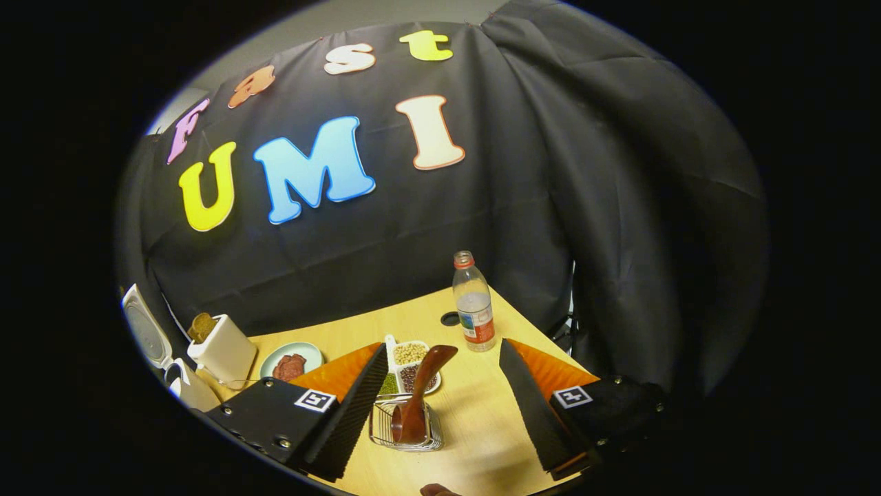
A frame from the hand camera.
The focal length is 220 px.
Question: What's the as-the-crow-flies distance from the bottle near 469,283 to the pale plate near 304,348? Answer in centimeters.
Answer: They're about 45.1 centimeters apart.

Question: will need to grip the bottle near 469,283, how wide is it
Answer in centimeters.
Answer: Maybe 5.2 centimeters.

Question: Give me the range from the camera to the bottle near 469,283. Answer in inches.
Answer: It's roughly 12.6 inches from the lens.

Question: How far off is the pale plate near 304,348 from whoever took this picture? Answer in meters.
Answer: Around 0.422 meters.

